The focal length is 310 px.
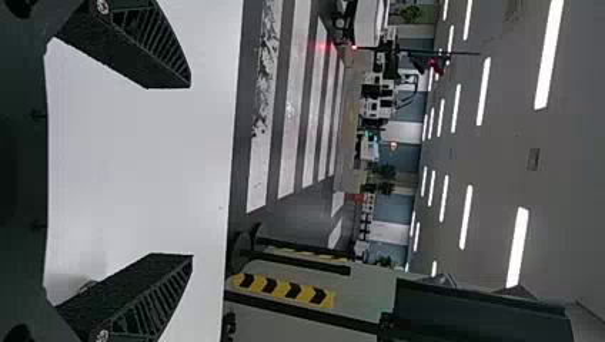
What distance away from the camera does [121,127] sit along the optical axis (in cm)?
36.2

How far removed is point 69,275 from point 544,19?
197.22 inches

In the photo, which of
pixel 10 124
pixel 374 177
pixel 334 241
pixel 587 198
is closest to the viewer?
pixel 10 124

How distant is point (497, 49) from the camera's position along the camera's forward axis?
17.470 feet

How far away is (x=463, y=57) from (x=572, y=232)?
6.438 metres

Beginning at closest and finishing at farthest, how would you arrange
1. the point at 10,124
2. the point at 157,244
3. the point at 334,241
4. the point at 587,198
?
the point at 10,124, the point at 157,244, the point at 587,198, the point at 334,241

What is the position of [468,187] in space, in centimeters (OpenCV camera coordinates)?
(312.7, 34.5, 598.3)

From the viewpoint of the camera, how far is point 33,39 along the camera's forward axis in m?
0.104

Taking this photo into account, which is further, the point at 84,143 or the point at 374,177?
the point at 374,177

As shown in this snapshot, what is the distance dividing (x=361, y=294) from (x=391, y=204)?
40.697 feet

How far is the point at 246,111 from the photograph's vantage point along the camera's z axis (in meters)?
2.317

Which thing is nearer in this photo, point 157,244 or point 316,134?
point 157,244

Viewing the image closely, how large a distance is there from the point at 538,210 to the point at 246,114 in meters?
3.178

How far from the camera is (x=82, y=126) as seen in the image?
315 millimetres

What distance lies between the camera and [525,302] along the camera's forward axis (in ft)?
4.456

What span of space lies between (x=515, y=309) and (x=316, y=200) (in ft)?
12.499

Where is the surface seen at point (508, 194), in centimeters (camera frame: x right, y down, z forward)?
(268.5, 33.3, 410.5)

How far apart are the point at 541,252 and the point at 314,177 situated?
2902 millimetres

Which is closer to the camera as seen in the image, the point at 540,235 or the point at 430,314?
the point at 430,314

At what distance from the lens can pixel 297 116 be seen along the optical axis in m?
3.587

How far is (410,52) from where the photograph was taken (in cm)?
610.4

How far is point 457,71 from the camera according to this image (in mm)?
8451

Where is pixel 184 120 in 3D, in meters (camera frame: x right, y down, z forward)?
(-0.188, -0.076, 0.473)
